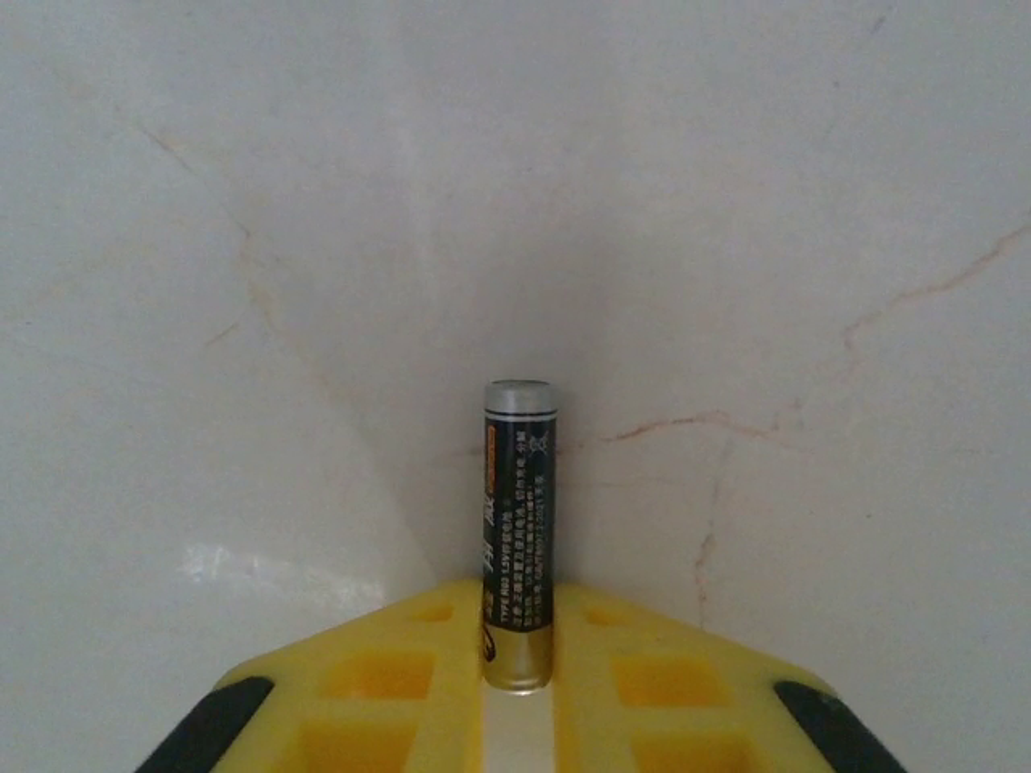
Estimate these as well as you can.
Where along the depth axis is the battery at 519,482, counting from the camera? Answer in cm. Its depth is about 8.2 cm.
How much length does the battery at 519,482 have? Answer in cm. It comes to about 4.2 cm.
